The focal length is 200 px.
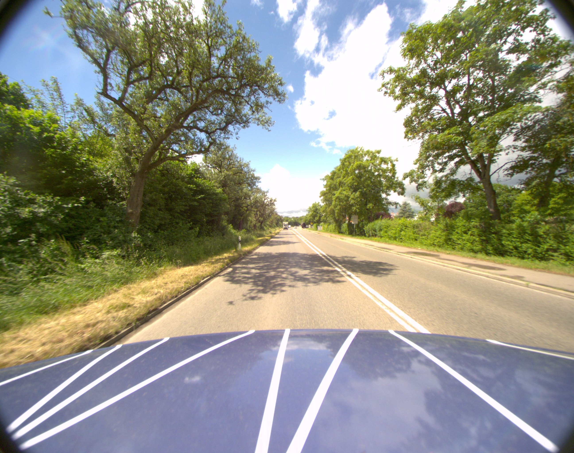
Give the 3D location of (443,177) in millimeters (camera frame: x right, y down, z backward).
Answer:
(10645, -3489, -13790)

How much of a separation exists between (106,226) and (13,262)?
2.83m

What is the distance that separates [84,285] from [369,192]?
26988mm

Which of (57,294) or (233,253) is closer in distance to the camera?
(57,294)

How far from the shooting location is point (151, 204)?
10.5m

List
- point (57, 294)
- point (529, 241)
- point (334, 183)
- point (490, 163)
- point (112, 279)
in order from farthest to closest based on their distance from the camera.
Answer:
point (334, 183) → point (490, 163) → point (529, 241) → point (112, 279) → point (57, 294)

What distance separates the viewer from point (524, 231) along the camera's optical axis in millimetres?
8444

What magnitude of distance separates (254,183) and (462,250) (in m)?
17.5

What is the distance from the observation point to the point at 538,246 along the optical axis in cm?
805

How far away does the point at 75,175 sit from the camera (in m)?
9.42

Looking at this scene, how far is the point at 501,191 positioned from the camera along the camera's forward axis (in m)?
58.9

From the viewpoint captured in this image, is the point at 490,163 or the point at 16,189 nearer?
the point at 16,189

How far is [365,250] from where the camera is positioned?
1370 cm

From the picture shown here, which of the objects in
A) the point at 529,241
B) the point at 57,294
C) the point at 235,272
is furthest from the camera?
the point at 529,241

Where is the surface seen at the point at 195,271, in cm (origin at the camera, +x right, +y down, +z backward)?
(-360, 165, -781)

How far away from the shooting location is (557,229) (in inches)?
296

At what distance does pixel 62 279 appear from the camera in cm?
515

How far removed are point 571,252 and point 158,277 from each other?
47.6 ft

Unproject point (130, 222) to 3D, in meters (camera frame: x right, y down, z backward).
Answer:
(-6.51, -0.26, -8.31)

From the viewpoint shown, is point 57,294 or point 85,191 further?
point 85,191

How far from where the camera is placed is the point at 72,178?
769cm

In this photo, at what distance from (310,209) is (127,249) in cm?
6374

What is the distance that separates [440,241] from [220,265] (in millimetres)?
13476
